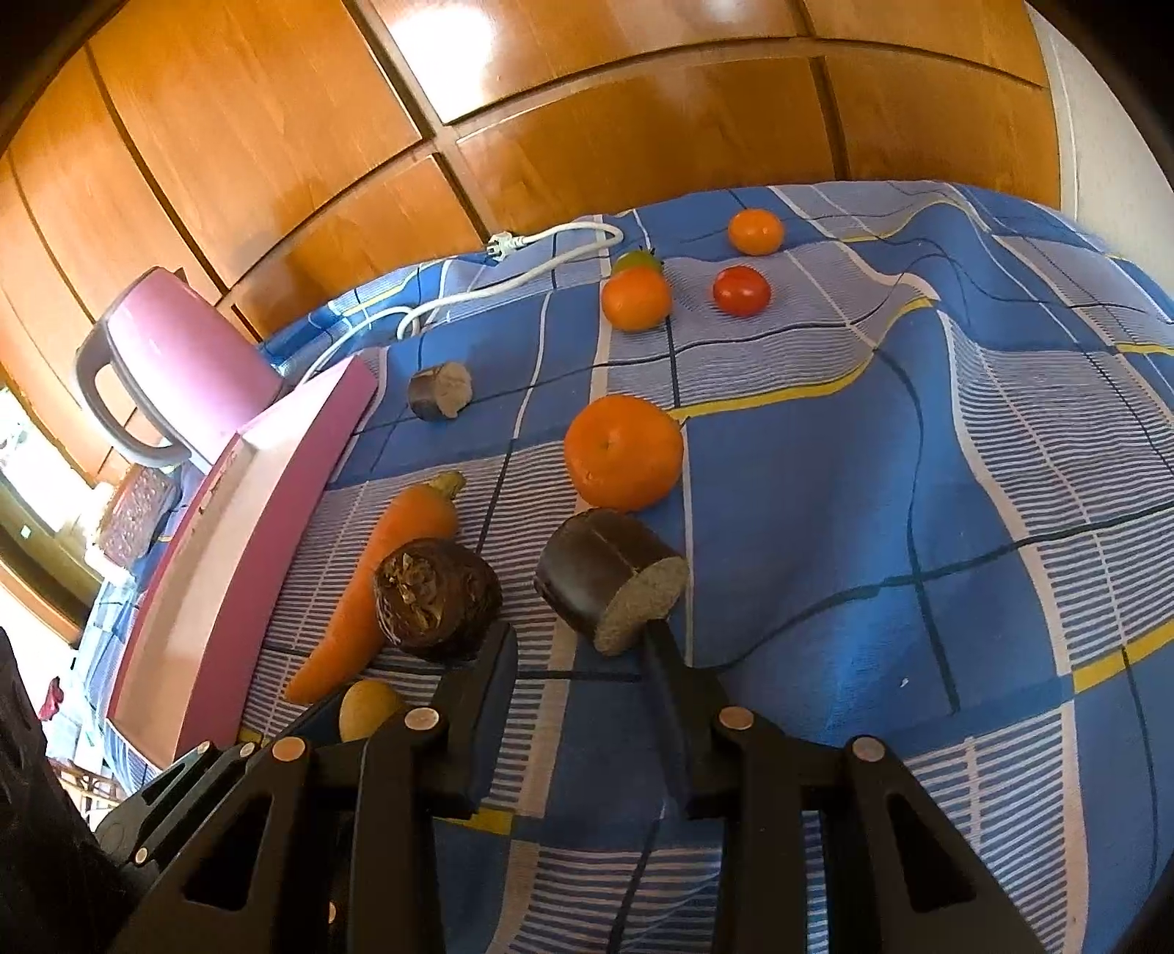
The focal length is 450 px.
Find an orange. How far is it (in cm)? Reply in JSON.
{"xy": [621, 445], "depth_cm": 14.0}
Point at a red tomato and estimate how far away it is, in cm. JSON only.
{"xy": [739, 289], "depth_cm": 20.0}
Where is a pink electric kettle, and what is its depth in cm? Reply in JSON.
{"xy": [202, 379], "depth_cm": 31.9}
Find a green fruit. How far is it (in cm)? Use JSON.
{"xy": [633, 260], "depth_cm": 23.6}
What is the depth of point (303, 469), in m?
0.22
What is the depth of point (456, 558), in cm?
13.8
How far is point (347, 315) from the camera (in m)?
0.46
